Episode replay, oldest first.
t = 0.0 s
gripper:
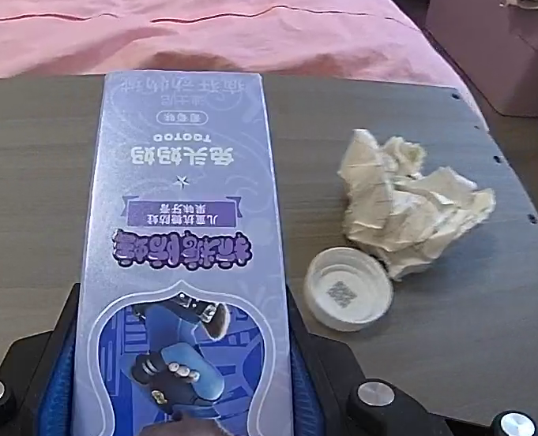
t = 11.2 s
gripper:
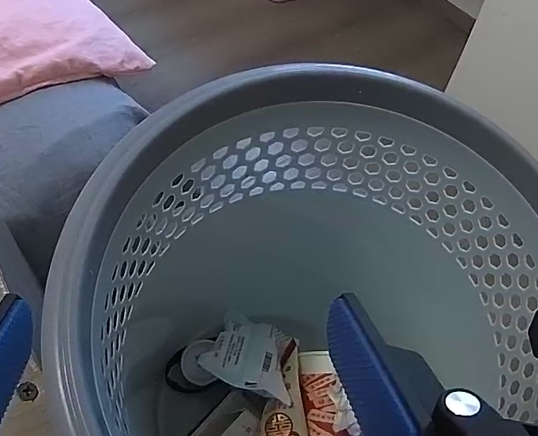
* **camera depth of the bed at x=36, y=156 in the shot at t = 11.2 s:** 15.4 in.
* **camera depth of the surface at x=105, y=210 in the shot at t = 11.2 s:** 7.0 in.
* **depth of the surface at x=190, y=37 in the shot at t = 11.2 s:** 50.7 in.
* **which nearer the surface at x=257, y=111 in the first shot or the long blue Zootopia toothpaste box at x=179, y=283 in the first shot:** The long blue Zootopia toothpaste box at x=179, y=283 in the first shot.
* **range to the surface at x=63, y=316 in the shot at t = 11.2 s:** 5.9 in.
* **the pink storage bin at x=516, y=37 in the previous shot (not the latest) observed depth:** 53.7 in.
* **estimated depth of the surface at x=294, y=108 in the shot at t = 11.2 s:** 9.8 in.
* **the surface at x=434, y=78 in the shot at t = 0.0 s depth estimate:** 22.9 in.
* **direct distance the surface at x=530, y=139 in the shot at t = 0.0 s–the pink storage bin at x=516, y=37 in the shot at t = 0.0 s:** 13.7 in.
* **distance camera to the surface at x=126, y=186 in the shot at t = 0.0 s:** 4.2 in.
